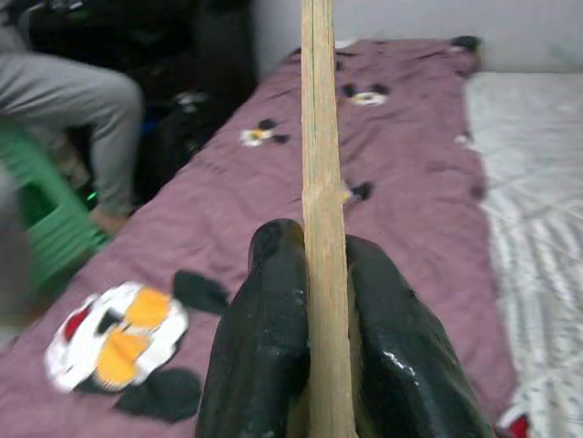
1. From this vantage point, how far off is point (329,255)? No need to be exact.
approximately 8 cm
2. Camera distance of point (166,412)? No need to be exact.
approximately 37 cm
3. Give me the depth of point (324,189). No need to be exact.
approximately 8 cm
